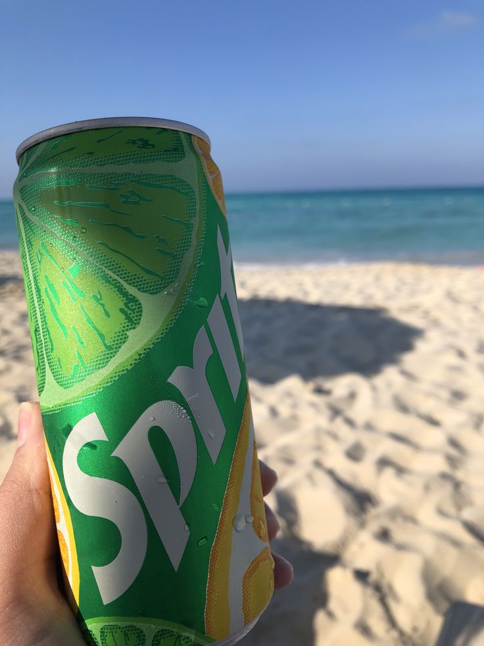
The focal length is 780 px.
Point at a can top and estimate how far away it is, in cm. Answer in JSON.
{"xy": [107, 124], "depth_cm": 21.4}
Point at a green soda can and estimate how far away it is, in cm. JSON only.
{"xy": [144, 382], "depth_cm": 20.6}
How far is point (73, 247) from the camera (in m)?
0.21
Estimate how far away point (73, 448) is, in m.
0.21
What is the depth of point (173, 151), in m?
0.22
